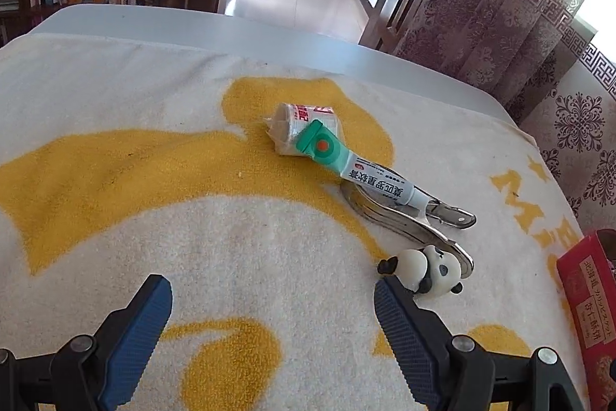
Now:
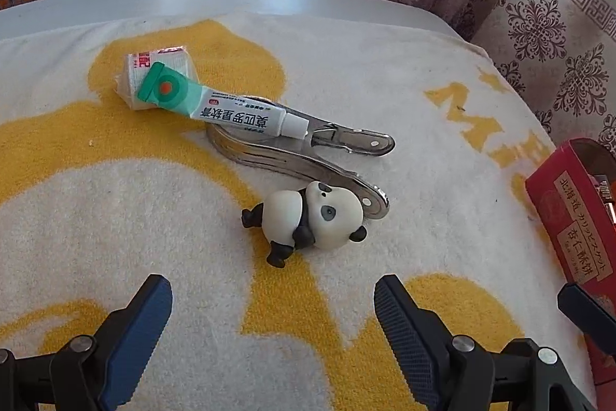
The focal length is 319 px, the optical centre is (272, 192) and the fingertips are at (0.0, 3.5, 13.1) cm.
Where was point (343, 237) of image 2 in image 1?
[447, 289]
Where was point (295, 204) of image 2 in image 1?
[422, 260]
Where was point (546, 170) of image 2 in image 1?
[574, 254]
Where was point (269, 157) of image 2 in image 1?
[394, 220]
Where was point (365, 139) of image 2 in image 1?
[455, 215]
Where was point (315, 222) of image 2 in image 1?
[435, 276]
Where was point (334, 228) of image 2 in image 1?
[446, 281]
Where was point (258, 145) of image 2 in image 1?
[389, 209]
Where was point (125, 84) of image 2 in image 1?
[281, 130]
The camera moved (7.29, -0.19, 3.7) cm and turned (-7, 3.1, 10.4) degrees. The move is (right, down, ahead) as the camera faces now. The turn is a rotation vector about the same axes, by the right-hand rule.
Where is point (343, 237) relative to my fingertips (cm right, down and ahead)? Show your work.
Match in image 1: (447, 289)
Lens distortion: too large to triangulate
Estimated depth ≈ 13.9 cm
Right of the camera = (x - centre x) × depth / focal length = (343 - 272) × 13.9 / 319 = 3.1 cm
Down from the camera = (y - centre y) × depth / focal length = (237 - 192) × 13.9 / 319 = 2.0 cm
From the fingertips = (right, down, depth) - fingertips = (3.1, 2.0, 13.9) - (0.0, 3.5, 13.1) = (3.1, -1.5, 0.8) cm
Between the fingers? maybe
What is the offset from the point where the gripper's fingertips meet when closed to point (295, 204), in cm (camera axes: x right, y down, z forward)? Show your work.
Match in image 1: (422, 260)
Lens distortion: too large to triangulate
Estimated depth ≈ 14.0 cm
Right of the camera = (x - centre x) × depth / focal length = (295 - 272) × 14.0 / 319 = 1.0 cm
Down from the camera = (y - centre y) × depth / focal length = (204 - 192) × 14.0 / 319 = 0.5 cm
From the fingertips = (right, down, depth) - fingertips = (1.0, 0.5, 14.0) - (0.0, 3.5, 13.1) = (1.0, -3.0, 0.9) cm
Between the fingers? no
